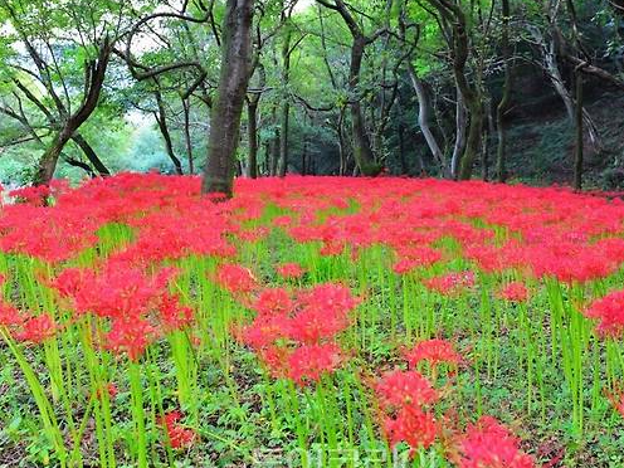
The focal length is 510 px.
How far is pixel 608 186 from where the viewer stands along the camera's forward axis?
18753 millimetres

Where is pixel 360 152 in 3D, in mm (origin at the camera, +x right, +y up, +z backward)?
(1552, 2589, -16264)

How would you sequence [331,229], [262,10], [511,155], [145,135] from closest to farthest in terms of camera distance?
1. [331,229]
2. [262,10]
3. [511,155]
4. [145,135]

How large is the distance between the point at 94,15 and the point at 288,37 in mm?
8871

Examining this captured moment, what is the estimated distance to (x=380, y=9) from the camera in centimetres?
1694

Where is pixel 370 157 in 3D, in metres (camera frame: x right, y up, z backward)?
(1.88, 2.43, -16.29)

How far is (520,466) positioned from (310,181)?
11849mm

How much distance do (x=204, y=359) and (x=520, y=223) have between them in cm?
316

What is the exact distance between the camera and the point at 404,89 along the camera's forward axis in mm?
28659

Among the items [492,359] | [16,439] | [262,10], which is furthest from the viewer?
[262,10]

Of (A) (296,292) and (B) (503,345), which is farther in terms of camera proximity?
(A) (296,292)

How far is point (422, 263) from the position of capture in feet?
10.3

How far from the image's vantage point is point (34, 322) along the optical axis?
228cm

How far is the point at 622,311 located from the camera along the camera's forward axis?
81.3 inches

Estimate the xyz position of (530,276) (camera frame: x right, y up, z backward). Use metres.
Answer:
(1.51, -0.29, -3.51)

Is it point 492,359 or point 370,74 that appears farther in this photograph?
point 370,74

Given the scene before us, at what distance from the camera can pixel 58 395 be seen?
9.93 feet

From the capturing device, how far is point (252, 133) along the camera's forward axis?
16198 millimetres

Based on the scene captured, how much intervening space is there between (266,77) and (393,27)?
17.7 feet

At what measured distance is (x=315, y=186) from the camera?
10687 mm

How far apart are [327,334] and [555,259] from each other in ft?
5.11

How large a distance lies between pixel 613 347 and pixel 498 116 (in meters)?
15.9

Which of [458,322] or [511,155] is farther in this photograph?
[511,155]
